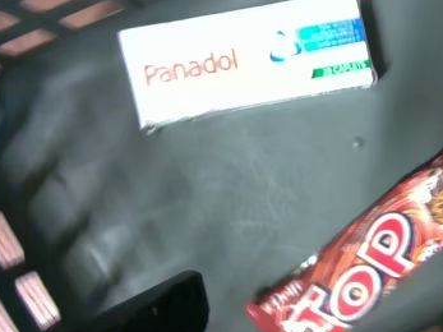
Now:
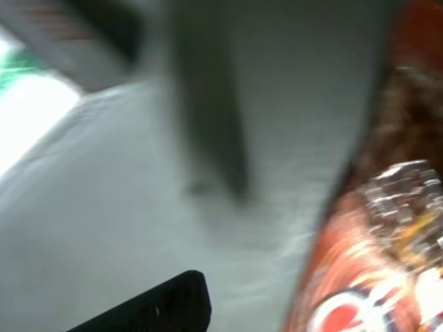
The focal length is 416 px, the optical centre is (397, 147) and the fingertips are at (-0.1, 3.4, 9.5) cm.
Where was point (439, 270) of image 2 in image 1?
out of view
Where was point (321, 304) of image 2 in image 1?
[385, 214]
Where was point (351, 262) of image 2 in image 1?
[409, 201]
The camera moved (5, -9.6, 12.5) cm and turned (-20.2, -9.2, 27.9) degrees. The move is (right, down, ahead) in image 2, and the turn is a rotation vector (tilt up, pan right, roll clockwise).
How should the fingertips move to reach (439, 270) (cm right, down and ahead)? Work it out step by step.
Same point in image 1: out of view, so can't triangulate
Depth by eye ≈ 10.6 cm
Right of the camera = (x − centre x) × depth ÷ focal length = (439 − 397) × 10.6 ÷ 416 = 1.1 cm
Down from the camera = (y − centre y) × depth ÷ focal length = (270 − 147) × 10.6 ÷ 416 = 3.1 cm
From the fingertips = (right, down, depth) − fingertips = (1.1, 3.1, 10.6) − (-0.1, 3.4, 9.5) = (1.2, -0.3, 1.1) cm
If I closed now, would that point be between the fingertips? maybe
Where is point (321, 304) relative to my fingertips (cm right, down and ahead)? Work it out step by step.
Same point in image 1: (385, 214)
Lens distortion: small
With the camera's turn undone = (385, 214) rotated by (20.2, 9.2, -27.9) degrees = (448, 53)
Disparity in y = 53 − 304 = -251 px
Pixels from centre = 53 − 147 = -94 px
Depth = (focal length × move down − pixels from centre × move ahead) ÷ disparity = (416 × (-9.6) − (-94) × 12.5) ÷ (-251) = (-3993.6 − (-1175)) ÷ (-251) = -2818.6 ÷ (-251) = 11.2 cm
Right of the camera = (x − centre x) × depth ÷ focal length = (321 − 397) × 11.2 ÷ 416 = -2.0 cm
Down from the camera = (y − centre y) × depth ÷ focal length = (304 − 147) × 11.2 ÷ 416 = 4.2 cm
From the fingertips = (right, down, depth) − fingertips = (-2.0, 4.2, 11.2) − (-0.1, 3.4, 9.5) = (-1.9, 0.8, 1.7) cm
If I closed now, would that point be between the fingertips? maybe
